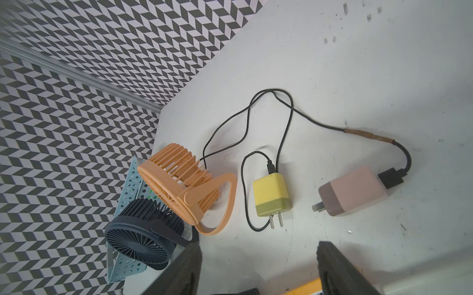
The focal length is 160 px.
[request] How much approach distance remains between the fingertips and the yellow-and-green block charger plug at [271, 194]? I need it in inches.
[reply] 3.7 in.
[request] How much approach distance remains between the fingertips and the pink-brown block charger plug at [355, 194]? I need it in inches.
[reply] 1.8 in.
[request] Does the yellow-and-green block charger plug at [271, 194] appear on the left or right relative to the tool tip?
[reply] Right.
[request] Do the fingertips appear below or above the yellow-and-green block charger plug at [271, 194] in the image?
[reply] Below.
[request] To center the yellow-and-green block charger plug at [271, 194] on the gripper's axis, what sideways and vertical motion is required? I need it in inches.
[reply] Right: 1.0 in; down: 1.6 in.
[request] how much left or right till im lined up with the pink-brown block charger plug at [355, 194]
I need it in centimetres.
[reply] Right: 8.4 cm.
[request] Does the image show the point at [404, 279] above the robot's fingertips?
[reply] No.
